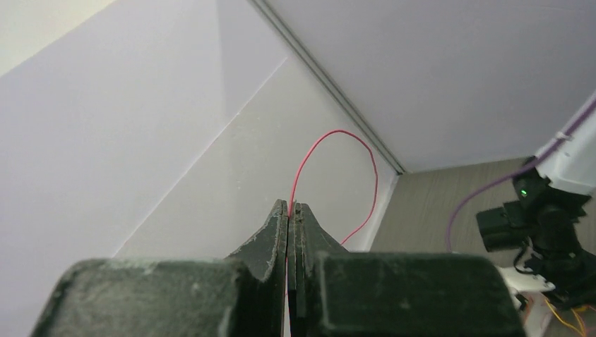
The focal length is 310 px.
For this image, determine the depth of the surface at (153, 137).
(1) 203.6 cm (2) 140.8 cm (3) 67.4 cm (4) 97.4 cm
3

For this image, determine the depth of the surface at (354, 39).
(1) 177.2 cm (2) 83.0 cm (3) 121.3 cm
2

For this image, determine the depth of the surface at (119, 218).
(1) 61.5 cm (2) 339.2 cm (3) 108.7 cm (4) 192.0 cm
1

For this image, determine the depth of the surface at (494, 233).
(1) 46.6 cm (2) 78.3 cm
1

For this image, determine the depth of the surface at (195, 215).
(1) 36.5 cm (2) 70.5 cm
2

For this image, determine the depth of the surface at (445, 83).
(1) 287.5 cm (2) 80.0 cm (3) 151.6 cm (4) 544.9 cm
2

